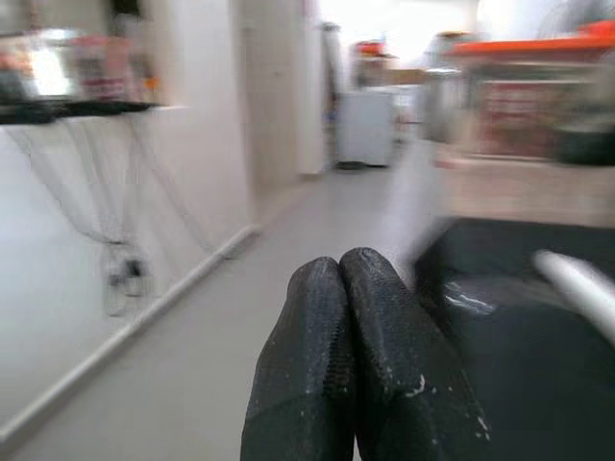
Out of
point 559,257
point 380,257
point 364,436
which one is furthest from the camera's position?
point 559,257

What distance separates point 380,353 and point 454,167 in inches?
36.22

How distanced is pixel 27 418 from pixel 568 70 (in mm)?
1541

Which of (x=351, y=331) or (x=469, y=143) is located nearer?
(x=351, y=331)

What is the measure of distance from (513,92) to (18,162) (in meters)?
1.16

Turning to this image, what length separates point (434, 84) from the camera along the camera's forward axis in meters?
1.14

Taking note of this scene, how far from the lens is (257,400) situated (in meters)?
0.06

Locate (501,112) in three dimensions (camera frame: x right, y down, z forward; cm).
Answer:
(43.3, -25.6, 86.5)

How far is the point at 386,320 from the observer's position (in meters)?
0.07

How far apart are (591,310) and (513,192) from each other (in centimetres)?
60.7

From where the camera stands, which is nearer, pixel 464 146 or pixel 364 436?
pixel 364 436

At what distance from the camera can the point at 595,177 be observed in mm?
826

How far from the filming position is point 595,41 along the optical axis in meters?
0.79

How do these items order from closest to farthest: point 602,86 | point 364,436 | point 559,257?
1. point 364,436
2. point 559,257
3. point 602,86

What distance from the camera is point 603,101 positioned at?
0.81 metres

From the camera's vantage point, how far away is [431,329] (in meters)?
0.07

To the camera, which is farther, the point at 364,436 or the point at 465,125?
the point at 465,125

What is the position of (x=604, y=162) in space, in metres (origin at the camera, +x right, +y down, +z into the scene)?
(0.628, -0.137, 0.817)

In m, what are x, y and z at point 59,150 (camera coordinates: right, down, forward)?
(-0.666, -0.208, 1.041)

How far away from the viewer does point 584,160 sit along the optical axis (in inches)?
32.48

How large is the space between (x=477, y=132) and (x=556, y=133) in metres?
0.16

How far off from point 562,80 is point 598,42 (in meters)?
0.09

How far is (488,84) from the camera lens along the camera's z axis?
33.72 inches
